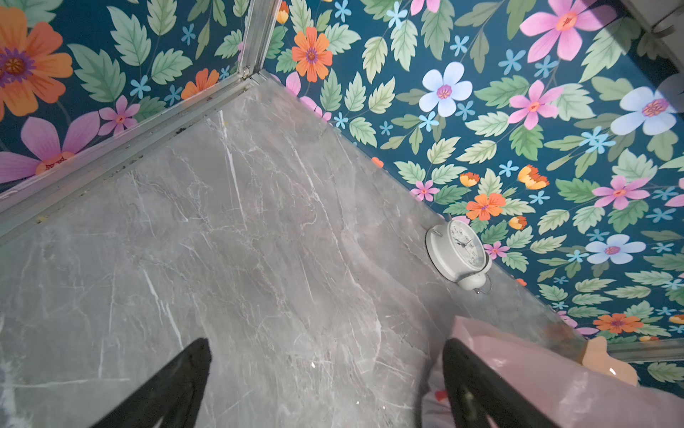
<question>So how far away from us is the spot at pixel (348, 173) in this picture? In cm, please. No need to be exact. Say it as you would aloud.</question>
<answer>Forty-eight centimetres</answer>
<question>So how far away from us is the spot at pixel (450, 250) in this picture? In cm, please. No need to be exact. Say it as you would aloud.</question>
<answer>Forty-five centimetres</answer>
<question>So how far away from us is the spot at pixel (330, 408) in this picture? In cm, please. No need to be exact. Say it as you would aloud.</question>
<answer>Twenty-seven centimetres</answer>
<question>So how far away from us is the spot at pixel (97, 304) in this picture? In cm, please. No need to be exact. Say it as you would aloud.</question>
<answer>Twenty-two centimetres</answer>
